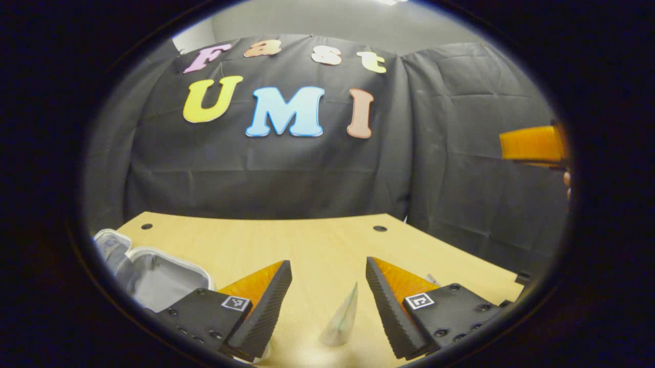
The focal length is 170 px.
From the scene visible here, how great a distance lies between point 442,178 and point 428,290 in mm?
912

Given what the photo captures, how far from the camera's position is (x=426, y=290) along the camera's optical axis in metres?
0.069

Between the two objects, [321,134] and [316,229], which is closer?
[316,229]

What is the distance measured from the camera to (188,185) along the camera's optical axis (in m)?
0.683

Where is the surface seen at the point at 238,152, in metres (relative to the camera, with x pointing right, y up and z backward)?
(-0.478, 0.222, -0.767)

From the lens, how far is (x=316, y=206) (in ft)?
2.921

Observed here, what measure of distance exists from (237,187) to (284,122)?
0.474 m

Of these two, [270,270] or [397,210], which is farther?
[397,210]

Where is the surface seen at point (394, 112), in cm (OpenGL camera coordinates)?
(43.5, 56.0, -89.6)

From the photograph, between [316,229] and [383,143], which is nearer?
[316,229]

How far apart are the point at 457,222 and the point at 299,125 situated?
1.063m

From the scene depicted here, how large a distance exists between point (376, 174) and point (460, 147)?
573mm

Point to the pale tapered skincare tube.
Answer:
(342, 319)

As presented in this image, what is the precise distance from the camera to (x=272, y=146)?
0.816 meters

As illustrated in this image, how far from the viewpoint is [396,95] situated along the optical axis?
2.881 feet

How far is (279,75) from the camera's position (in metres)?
0.778

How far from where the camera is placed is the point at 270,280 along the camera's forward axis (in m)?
0.096

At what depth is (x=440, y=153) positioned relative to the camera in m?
0.769
